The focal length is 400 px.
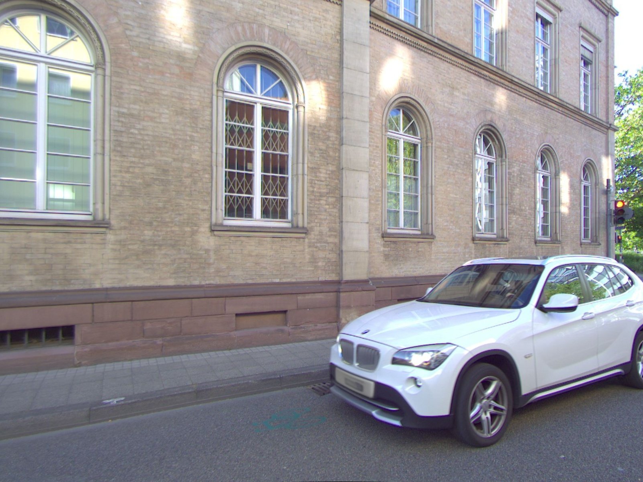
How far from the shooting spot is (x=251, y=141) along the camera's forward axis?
6.64 m

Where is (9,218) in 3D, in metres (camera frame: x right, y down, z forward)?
(-3.77, -0.26, 5.01)

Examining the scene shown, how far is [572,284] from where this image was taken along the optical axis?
458 centimetres

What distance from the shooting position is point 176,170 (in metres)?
5.87

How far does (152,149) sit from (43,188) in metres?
1.60

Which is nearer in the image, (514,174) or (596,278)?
(596,278)

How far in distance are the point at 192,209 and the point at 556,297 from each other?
4.84 m

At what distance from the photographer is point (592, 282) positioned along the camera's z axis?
14.0 ft

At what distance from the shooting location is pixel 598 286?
430cm

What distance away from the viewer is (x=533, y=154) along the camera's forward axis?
1124 cm

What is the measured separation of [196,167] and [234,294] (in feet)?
6.28

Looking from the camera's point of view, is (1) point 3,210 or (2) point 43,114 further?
(2) point 43,114

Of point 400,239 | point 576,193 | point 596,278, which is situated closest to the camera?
point 596,278

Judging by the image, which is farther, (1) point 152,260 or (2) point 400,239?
(2) point 400,239

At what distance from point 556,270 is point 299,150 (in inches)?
168

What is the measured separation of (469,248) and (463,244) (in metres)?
0.32

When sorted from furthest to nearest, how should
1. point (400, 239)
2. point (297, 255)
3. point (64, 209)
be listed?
point (400, 239), point (297, 255), point (64, 209)

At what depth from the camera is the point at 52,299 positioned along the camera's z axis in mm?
5152

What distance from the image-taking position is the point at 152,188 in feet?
18.7

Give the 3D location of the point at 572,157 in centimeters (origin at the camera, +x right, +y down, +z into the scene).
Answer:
(825, -264, 1261)

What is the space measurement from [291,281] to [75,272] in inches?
118

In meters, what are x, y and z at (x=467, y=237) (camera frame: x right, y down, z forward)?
(3.59, -0.08, 9.50)

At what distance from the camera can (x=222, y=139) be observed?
21.7 ft
